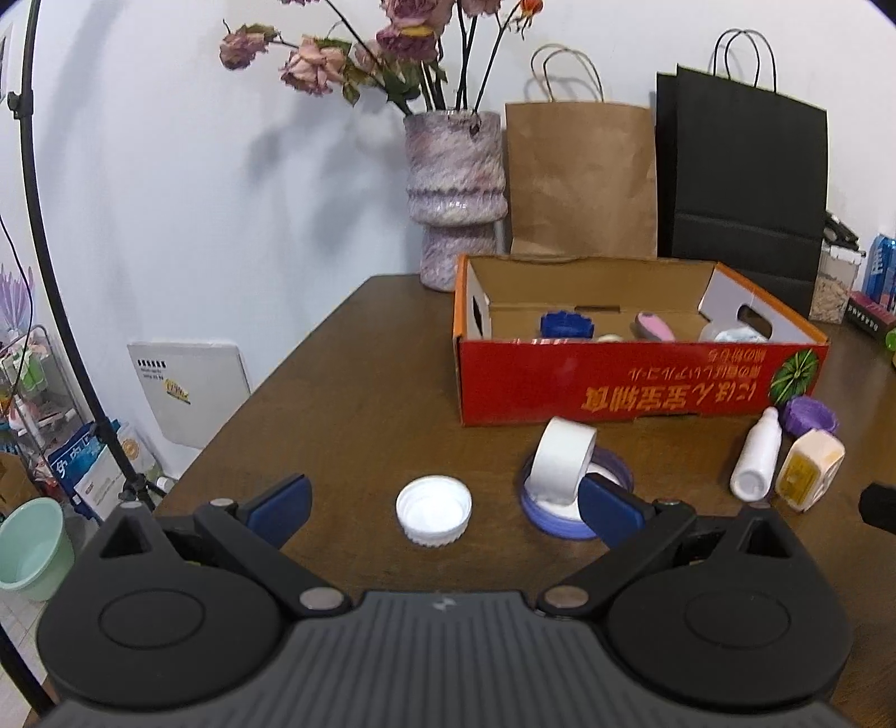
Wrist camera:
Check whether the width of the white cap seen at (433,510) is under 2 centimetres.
no
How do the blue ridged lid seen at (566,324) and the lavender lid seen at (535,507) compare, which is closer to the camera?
the lavender lid
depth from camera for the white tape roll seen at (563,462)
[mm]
210 millimetres
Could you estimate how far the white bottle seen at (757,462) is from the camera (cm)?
20.7 centimetres
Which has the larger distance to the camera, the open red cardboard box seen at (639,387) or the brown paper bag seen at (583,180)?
the brown paper bag
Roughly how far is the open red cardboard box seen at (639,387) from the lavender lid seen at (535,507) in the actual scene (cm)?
12.4 centimetres
